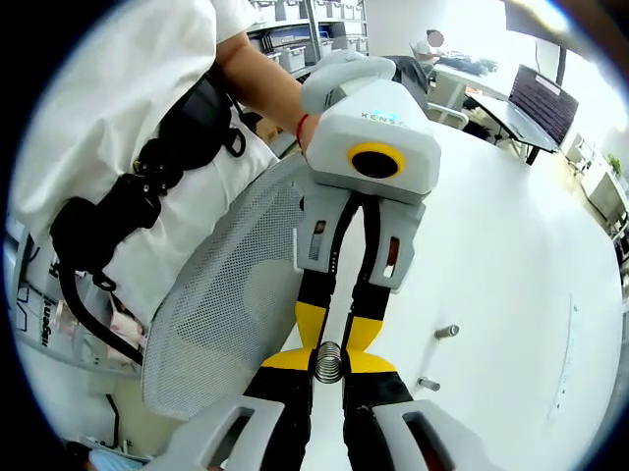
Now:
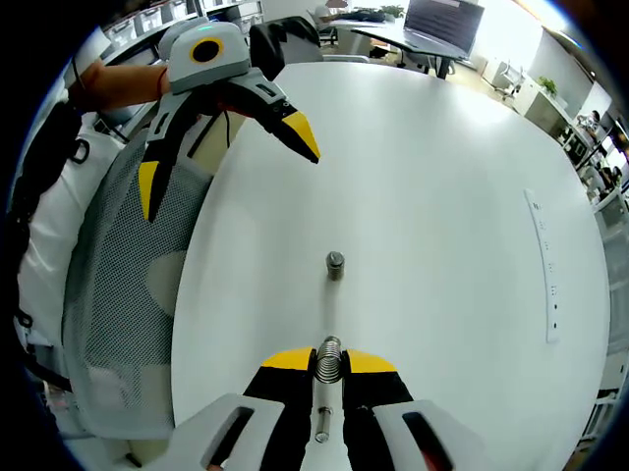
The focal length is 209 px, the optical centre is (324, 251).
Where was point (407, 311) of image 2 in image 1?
[469, 369]
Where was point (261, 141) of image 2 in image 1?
hidden
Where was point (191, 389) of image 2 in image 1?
hidden
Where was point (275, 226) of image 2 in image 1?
hidden
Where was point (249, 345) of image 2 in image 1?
hidden
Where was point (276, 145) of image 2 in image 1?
hidden
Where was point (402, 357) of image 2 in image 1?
[456, 400]
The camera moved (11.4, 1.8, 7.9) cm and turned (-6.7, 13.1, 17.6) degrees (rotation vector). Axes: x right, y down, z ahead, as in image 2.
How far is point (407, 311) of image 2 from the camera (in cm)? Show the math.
Match in image 1: (469, 369)
Lens distortion: too large to triangulate
Depth ~ 21.0 cm
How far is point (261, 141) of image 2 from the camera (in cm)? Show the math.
Match in image 1: hidden, so can't triangulate
Depth ~ 30.7 cm
